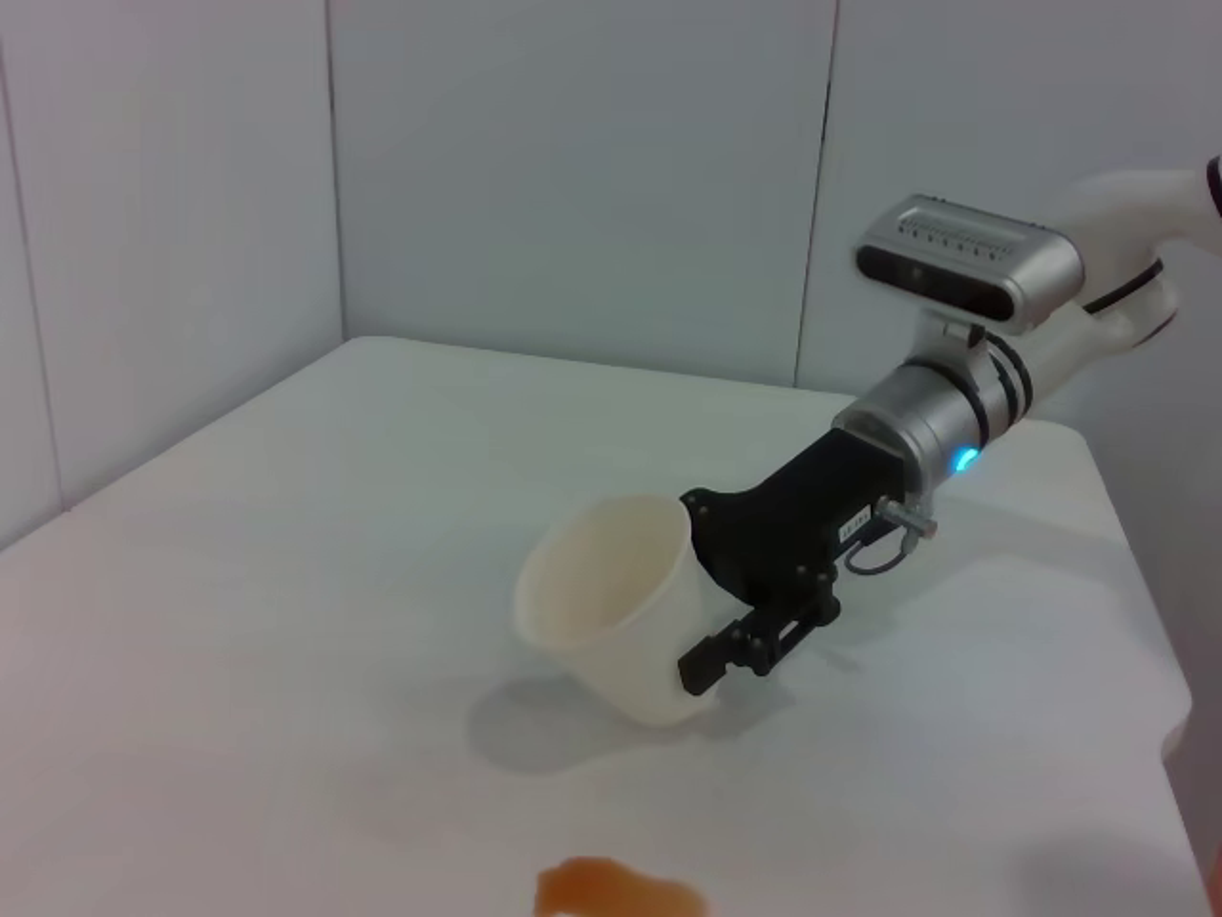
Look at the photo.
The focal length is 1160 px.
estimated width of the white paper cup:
7.5 centimeters.
